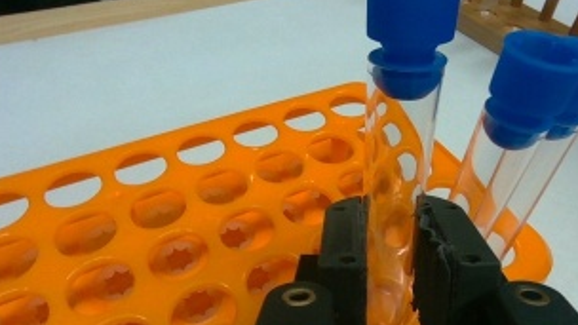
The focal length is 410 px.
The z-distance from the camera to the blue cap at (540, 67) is 7.3 centimeters.
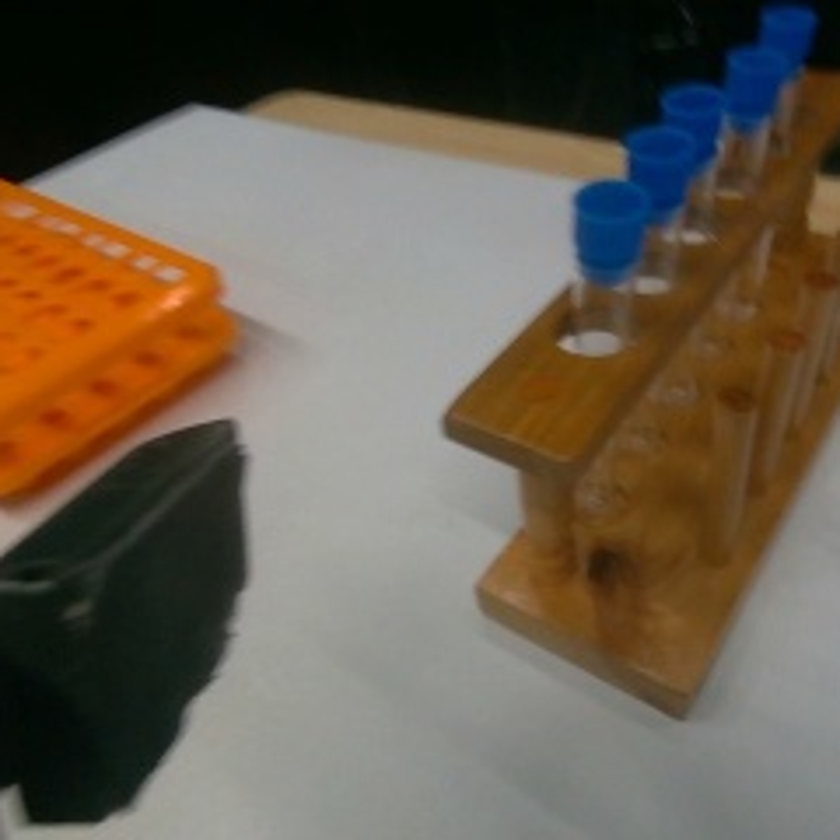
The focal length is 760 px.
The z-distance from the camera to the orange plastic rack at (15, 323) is 30.6 centimeters.
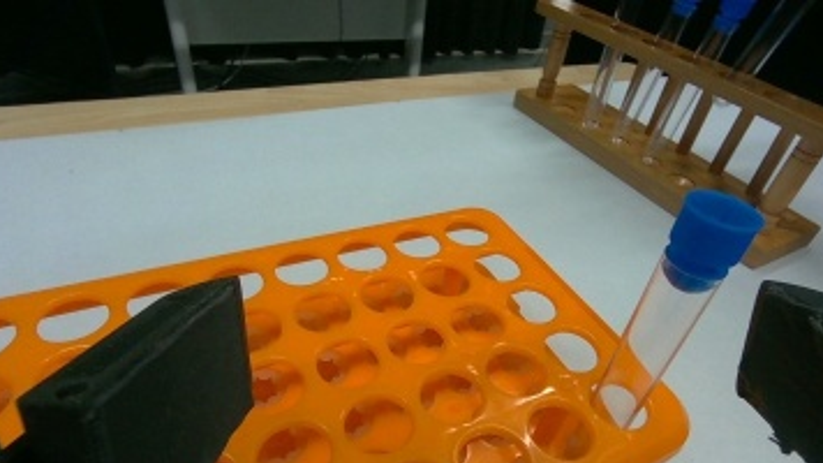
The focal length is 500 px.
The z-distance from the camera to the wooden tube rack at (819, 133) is 25.5 centimeters.
